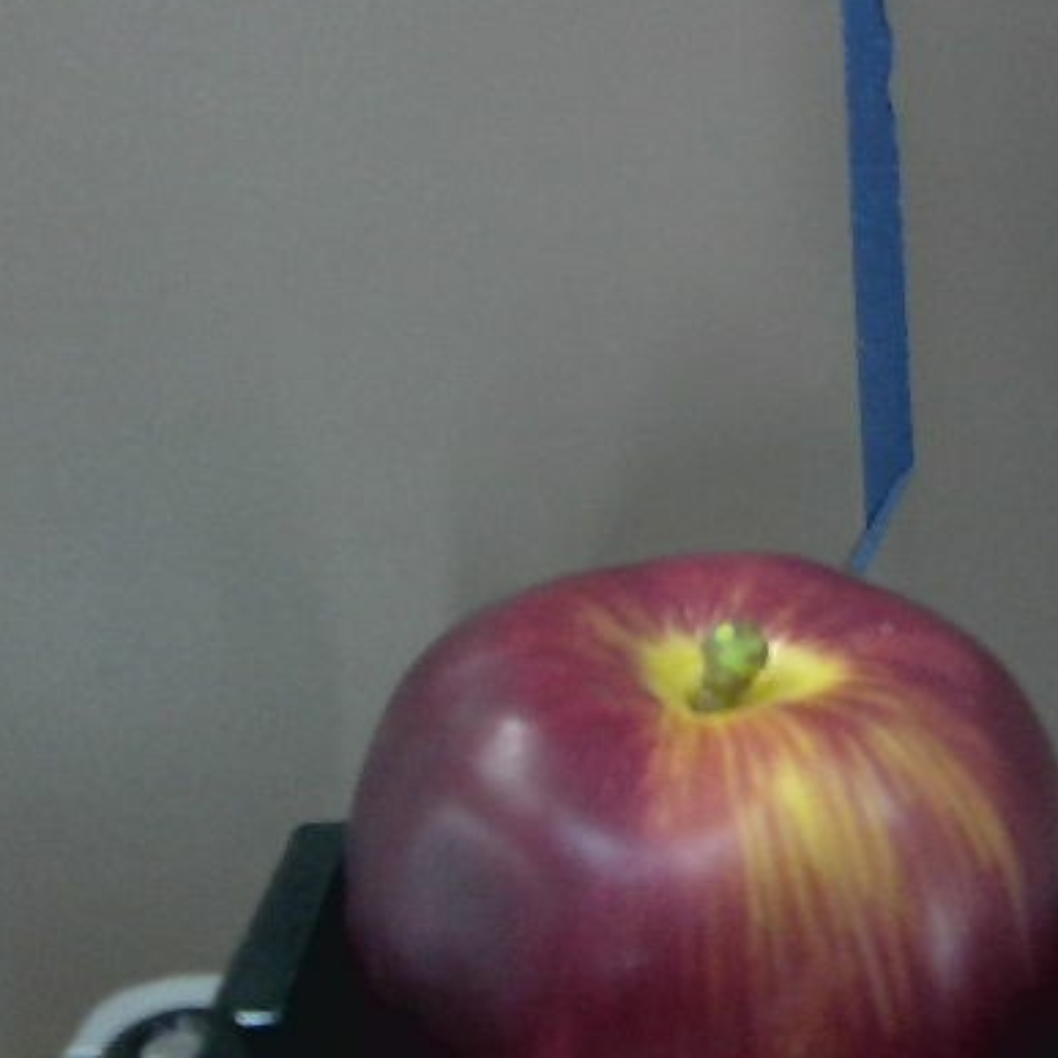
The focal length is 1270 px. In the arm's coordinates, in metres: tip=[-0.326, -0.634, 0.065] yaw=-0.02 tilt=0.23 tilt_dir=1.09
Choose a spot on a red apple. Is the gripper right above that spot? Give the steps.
Red apple: pixel (712, 843)
Spot straight below the gripper: (687, 861)
Error right in the image ~ -0.002 m
Error up in the image ~ 0.009 m
Image right, in the arm's axes = (cos(yaw), sin(yaw)) = (cos(-0.02), sin(-0.02)) = (1.000, -0.020)
Image up, in the arm's axes = (-sin(yaw), cos(yaw)) = (0.020, 1.000)
Move = error right * image right + error up * image up = -0.002 * (1.000, -0.020) + 0.009 * (0.020, 1.000) = (-0.002, 0.009) m
Goal = tip + move = (-0.326, -0.634) + (-0.002, 0.009) = (-0.328, -0.625) m
Length of the move = sqrt((-0.002)**2 + 0.009**2) = 0.009 m
Lined up (within 0.02 m)? 0.009 < 0.02, so yes
